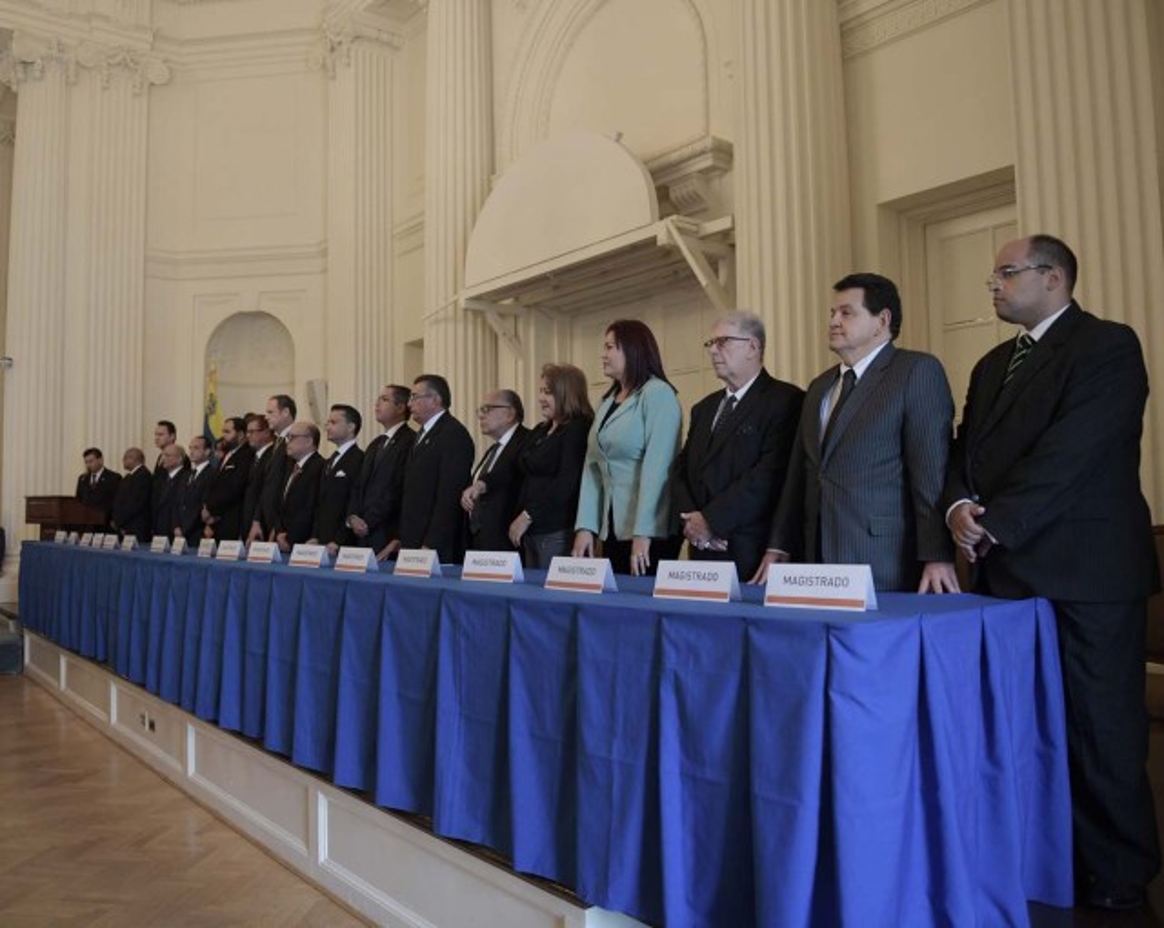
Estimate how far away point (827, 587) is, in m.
1.73
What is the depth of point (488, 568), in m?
2.55
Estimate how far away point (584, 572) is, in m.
2.26
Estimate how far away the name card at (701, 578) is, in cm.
200.4
